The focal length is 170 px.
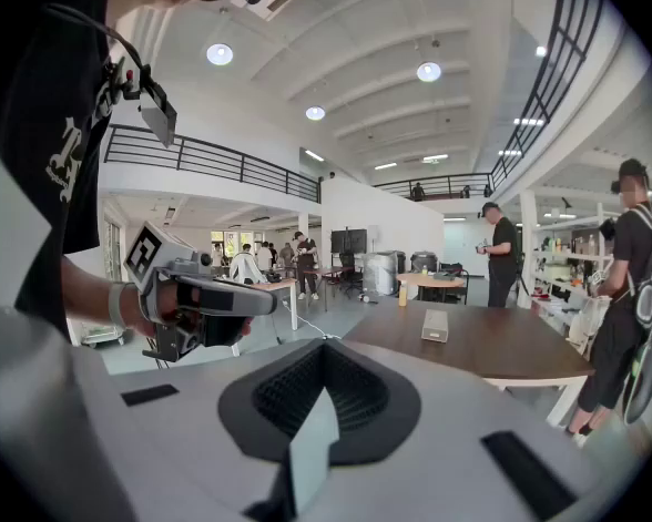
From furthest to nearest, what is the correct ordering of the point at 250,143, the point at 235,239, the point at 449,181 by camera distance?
1. the point at 235,239
2. the point at 449,181
3. the point at 250,143

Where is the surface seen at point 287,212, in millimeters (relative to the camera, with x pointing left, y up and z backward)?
(1264, 1618, -5343)

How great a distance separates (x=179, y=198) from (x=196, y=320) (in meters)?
4.60

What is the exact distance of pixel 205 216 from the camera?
5.37 m

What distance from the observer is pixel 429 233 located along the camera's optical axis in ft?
12.42

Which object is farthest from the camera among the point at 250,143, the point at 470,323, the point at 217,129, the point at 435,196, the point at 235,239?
the point at 235,239

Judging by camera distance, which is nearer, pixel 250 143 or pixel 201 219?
pixel 250 143

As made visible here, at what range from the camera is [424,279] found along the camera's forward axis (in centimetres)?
211.5

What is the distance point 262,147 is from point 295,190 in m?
1.55

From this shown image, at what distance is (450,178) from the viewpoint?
4813 mm

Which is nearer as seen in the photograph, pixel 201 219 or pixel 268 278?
pixel 268 278

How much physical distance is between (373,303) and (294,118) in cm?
621.8

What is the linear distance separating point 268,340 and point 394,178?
879.4cm

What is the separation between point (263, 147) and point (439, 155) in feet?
23.34

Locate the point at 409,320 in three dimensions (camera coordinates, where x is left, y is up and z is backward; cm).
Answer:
(-49.9, -35.7, -91.0)

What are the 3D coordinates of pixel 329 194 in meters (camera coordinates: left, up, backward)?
(-0.137, 2.305, -5.565)

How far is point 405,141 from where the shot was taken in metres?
5.88

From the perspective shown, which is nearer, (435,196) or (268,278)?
(268,278)

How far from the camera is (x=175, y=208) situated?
3.33 metres

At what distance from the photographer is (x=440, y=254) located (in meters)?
3.63

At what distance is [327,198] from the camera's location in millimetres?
5629

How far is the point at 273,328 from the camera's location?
7.656ft

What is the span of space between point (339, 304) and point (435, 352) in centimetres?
287.4
